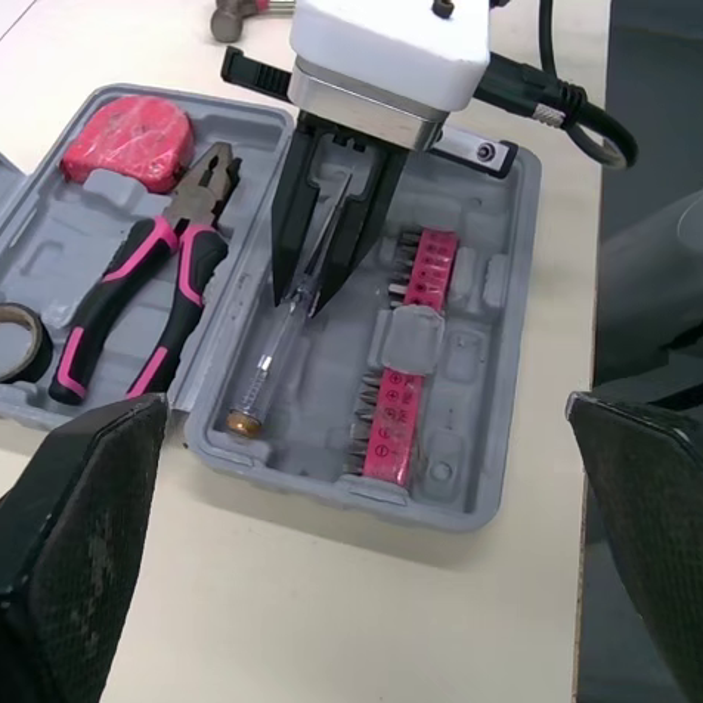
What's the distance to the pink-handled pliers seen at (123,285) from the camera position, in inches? 10.2
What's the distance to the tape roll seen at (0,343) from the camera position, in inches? 9.9
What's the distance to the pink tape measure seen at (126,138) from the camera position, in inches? 11.9
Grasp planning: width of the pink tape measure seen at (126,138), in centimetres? 6.2
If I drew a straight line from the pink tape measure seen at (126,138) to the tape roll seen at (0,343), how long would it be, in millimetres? 126
